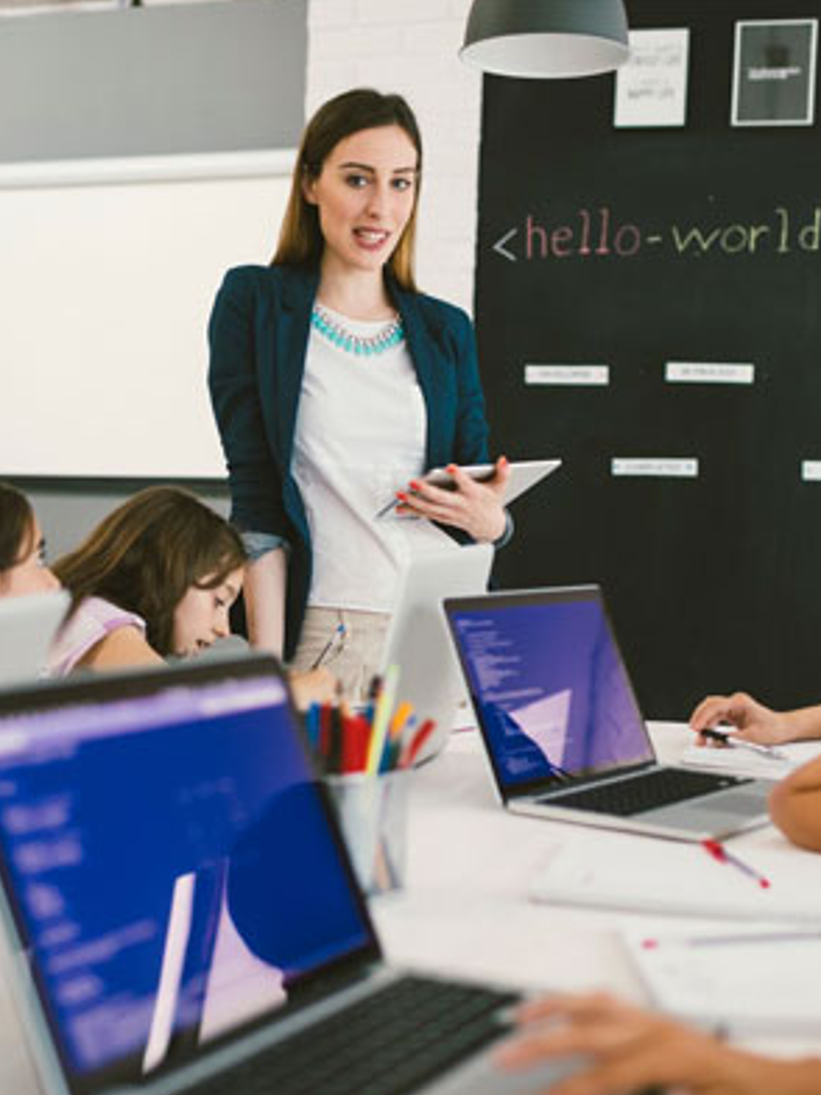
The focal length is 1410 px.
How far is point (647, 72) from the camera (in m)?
3.943
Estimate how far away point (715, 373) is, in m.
3.969
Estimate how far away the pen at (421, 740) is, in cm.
121.4
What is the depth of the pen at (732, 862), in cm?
131.0
